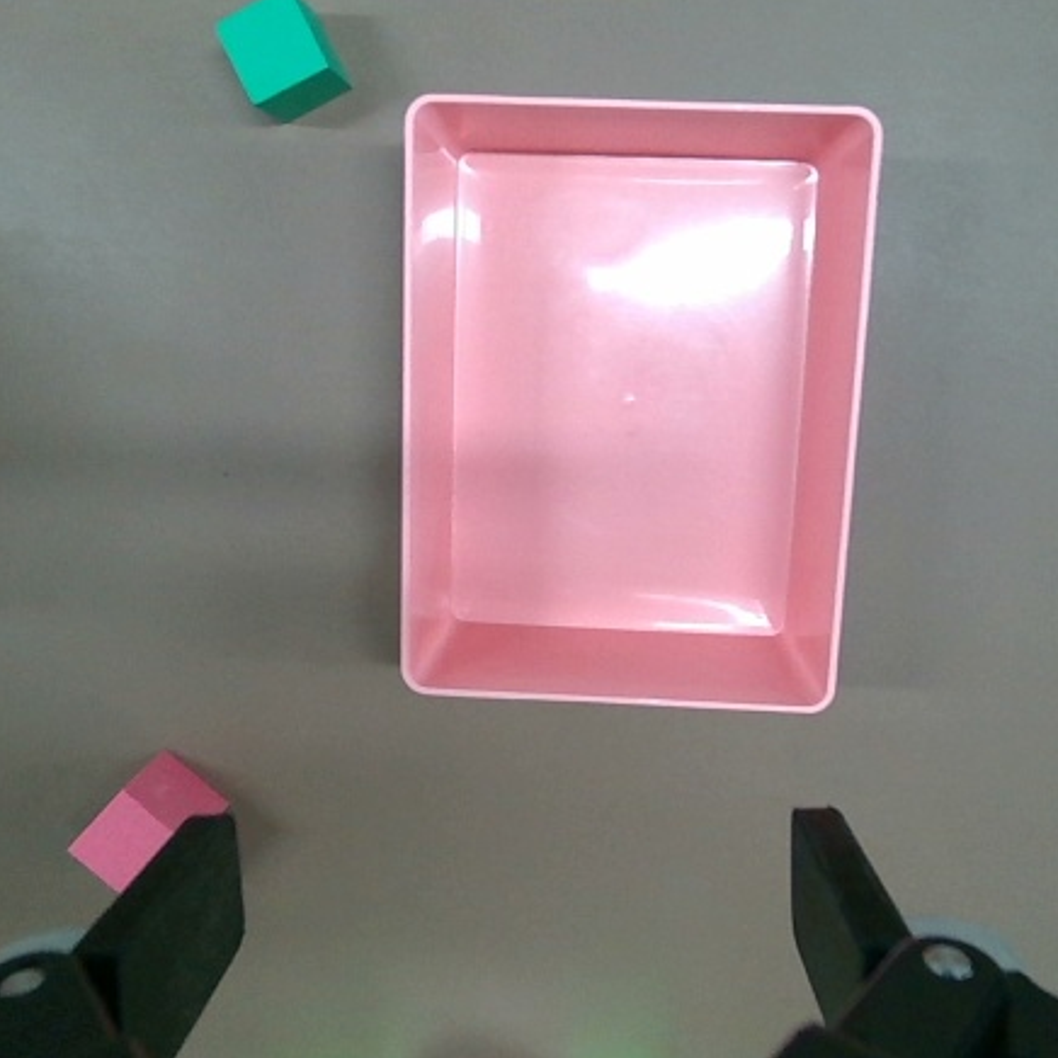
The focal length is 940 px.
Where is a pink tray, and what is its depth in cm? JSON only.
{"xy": [639, 272], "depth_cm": 57.8}
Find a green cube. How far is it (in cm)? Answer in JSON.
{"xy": [285, 59], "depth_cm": 52.0}
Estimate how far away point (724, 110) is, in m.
0.48
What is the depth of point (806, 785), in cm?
63.4
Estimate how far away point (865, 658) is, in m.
0.62
